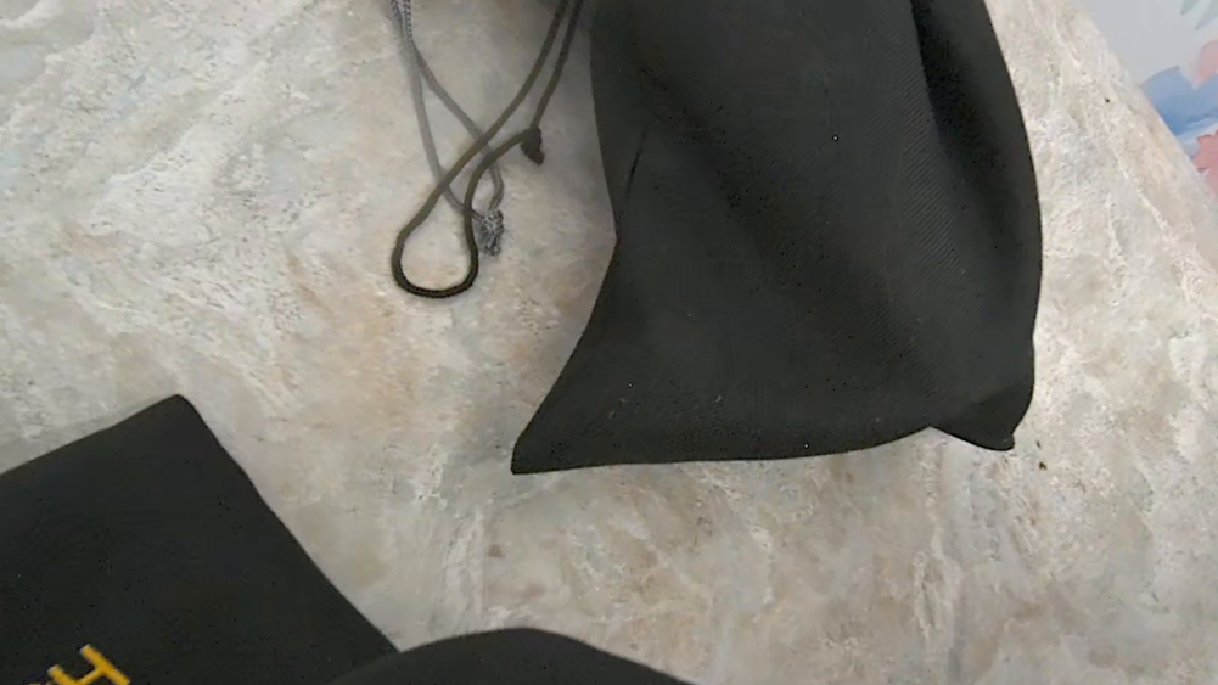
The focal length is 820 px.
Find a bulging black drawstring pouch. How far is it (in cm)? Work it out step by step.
Position in the image: (817, 304)
Edges: (604, 162), (1036, 190)
Size in the image = sqrt((1036 - 604)^2 + (190 - 162)^2) = 433 px
Real size ≈ 14.0 cm
Distance = focal length * real size / size in the image = 820 * 14.0 / 433 = 26.5 cm
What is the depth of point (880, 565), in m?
0.32
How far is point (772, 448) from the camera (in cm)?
26.1
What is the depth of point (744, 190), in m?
0.25
